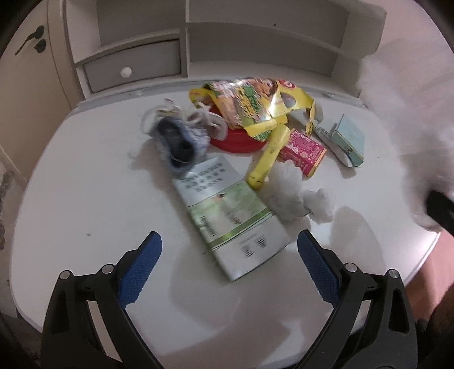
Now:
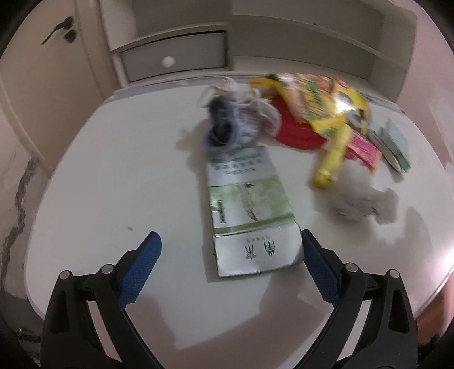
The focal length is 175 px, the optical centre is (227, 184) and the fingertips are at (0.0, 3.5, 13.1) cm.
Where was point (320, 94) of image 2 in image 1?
[258, 98]
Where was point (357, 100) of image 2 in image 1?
[302, 99]
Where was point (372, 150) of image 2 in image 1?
[315, 149]
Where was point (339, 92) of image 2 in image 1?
[282, 93]
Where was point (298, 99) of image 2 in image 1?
[232, 105]
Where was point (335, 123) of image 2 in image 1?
[273, 125]
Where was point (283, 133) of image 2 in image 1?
[223, 140]
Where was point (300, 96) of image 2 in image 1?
[233, 103]
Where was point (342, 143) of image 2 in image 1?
[278, 144]
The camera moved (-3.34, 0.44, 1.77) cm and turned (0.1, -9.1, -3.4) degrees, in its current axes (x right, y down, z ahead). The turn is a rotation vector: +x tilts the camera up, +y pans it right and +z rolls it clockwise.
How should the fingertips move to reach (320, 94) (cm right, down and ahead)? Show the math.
Same point in image 1: (258, 98)
Lens distortion: too large to triangulate
Depth ≈ 15.4 cm
Right of the camera ≈ 10.2 cm
Down from the camera ≈ -9.9 cm
Offset = (right, down, depth) - fingertips = (10.2, -9.9, 15.4) - (0.0, 3.5, 13.1) = (10.2, -13.4, 2.3) cm
Would closing now pinch that exact spot? no
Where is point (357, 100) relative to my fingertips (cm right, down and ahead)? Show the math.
Same point in image 1: (302, 99)
Lens distortion: too large to triangulate
Depth ≈ 16.0 cm
Right of the camera ≈ 16.9 cm
Down from the camera ≈ -11.0 cm
Offset = (right, down, depth) - fingertips = (16.9, -11.0, 16.0) - (0.0, 3.5, 13.1) = (16.9, -14.5, 2.9) cm
Would closing now pinch that exact spot? no
